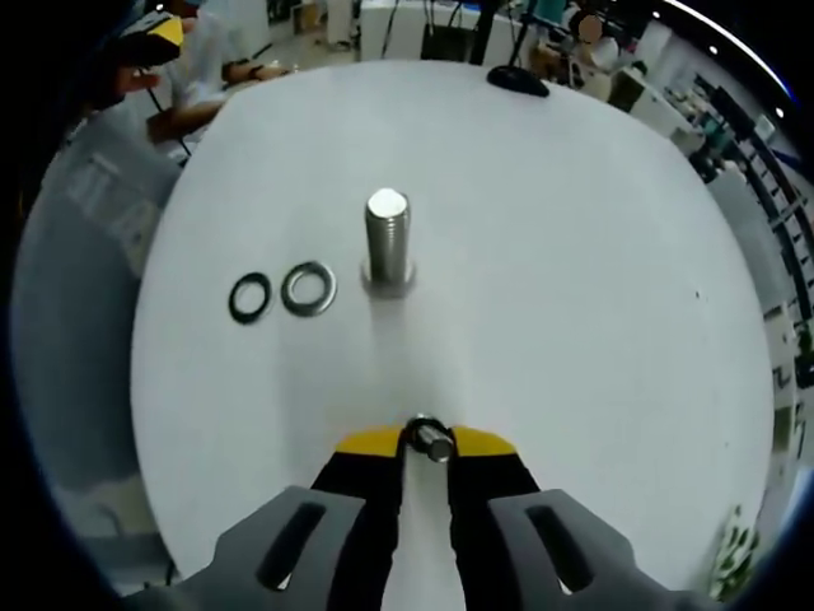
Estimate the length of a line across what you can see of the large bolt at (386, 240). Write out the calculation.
Real size ≈ 1.8 cm
Edge pixels: (368, 240), (408, 240)
Apparent size = 408 - 368 = 40 px
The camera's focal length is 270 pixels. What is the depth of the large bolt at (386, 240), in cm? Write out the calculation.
Distance = focal length · real size / apparent size = 270 · 1.8 / 40 = 12.2 cm
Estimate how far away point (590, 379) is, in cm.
14.9
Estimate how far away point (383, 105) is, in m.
0.23
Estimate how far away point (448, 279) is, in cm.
16.4
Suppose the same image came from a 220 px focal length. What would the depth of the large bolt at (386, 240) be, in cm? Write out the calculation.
Distance = focal length · real size / apparent size = 220 · 1.8 / 40 = 9.9 cm
